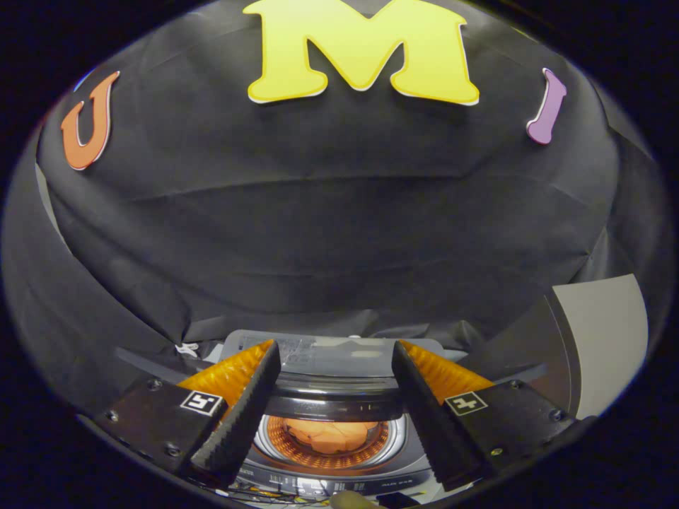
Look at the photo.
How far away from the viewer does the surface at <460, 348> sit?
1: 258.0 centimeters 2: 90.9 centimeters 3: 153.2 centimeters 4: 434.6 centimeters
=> 2
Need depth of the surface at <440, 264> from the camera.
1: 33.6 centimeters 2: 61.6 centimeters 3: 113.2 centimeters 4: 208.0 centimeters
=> 2
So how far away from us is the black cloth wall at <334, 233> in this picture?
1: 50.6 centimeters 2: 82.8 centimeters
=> 1
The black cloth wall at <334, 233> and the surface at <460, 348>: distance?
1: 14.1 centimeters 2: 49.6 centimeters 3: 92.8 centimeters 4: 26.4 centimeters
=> 3
